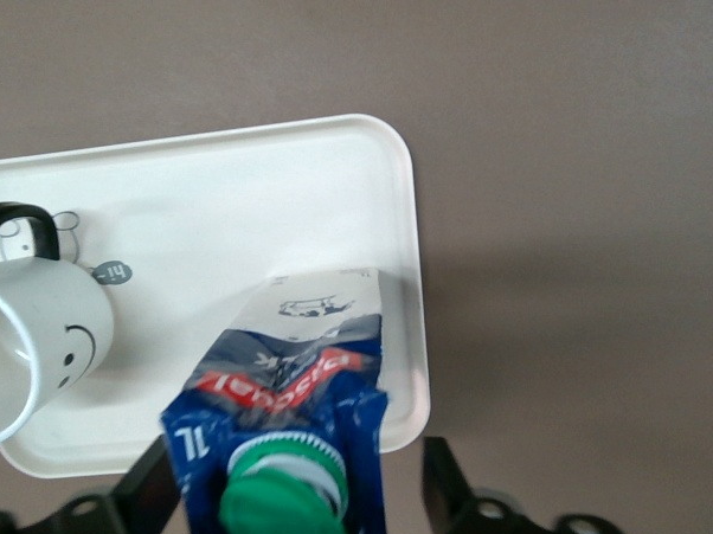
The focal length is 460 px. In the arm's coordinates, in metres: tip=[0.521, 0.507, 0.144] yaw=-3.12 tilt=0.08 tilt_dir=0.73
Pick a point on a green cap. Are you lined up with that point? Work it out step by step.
Green cap: pixel (287, 503)
Spot straight below the gripper: (332, 338)
Gap right in the image: about 0.003 m
Gap up in the image: about 0.021 m (measured parallel to the ground, though from here the point appears below the landing spot)
Image right, in the arm's axes = (cos(yaw), sin(yaw)) = (cos(-3.12), sin(-3.12)) = (-1.000, -0.022)
Image up, in the arm's axes = (-sin(yaw), cos(yaw)) = (0.022, -1.000)
Move = gap right * image right + gap up * image up = 0.003 * (-1.000, -0.022) + 0.021 * (0.022, -1.000) = (-0.003, -0.021) m
New position = tip + move = (0.521, 0.507) + (-0.003, -0.021) = (0.518, 0.486) m
Length of the move = sqrt((-0.003)^2 + (-0.021)^2) = 0.021 m
Lined up (within 0.02 m)? 0.021 >= 0.02, so no
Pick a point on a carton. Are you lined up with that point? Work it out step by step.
Carton: pixel (291, 391)
Spot straight below the gripper: (332, 338)
Gap right in the image: about 0.001 m
Gap up in the image: about 0.038 m (measured parallel to the ground, though from here the point appears below the landing spot)
Image right, in the arm's axes = (cos(yaw), sin(yaw)) = (cos(-3.12), sin(-3.12)) = (-1.000, -0.022)
Image up, in the arm's axes = (-sin(yaw), cos(yaw)) = (0.022, -1.000)
Move = gap right * image right + gap up * image up = 0.001 * (-1.000, -0.022) + 0.038 * (0.022, -1.000) = (0.000, -0.038) m
New position = tip + move = (0.521, 0.507) + (0.000, -0.038) = (0.521, 0.469) m
Length of the move = sqrt(0.000^2 + (-0.038)^2) = 0.038 m
Lined up (within 0.02 m)? 0.038 >= 0.02, so no
